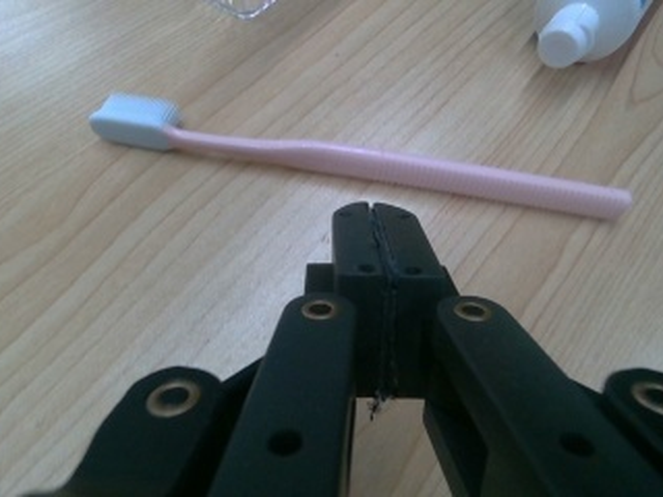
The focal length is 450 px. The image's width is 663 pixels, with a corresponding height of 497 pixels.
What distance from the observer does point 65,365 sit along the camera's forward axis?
0.13 m

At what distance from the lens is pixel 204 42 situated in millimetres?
187

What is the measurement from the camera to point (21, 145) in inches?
6.43

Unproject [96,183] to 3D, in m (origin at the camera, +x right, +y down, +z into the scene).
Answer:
(-0.082, -0.023, 0.158)

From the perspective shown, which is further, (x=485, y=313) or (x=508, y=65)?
(x=508, y=65)

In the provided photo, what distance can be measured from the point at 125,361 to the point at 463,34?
184 millimetres

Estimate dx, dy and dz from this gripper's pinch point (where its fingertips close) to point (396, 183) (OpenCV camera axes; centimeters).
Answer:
(1.1, -2.5, 4.9)

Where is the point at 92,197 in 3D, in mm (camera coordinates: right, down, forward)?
(-82, -17, 155)

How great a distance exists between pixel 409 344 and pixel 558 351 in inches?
3.12

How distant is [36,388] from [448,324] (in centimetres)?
12.1

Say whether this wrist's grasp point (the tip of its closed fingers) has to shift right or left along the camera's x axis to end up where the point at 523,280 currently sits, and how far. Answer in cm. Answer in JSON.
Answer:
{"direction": "right", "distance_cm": 5.1}

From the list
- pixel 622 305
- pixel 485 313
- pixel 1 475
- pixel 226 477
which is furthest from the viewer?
pixel 622 305

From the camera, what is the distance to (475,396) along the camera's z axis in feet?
0.20

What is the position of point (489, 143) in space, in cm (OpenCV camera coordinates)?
(6.1, -4.0, 17.0)

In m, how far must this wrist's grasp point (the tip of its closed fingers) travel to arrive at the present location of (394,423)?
0.05

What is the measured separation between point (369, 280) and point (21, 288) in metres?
0.12

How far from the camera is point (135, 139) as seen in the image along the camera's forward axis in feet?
0.53

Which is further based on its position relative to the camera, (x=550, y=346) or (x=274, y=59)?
(x=274, y=59)

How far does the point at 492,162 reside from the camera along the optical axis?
0.545ft

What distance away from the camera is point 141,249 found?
0.15 meters

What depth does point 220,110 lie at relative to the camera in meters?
0.17

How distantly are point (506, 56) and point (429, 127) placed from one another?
0.175 feet

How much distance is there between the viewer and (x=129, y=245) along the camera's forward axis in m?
0.15

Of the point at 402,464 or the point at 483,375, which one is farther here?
the point at 402,464

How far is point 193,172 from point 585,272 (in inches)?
5.49

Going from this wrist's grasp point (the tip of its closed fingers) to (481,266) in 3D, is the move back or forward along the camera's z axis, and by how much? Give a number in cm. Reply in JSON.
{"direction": "forward", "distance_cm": 3.8}

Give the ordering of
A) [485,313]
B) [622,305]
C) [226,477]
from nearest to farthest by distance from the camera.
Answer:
[226,477]
[485,313]
[622,305]
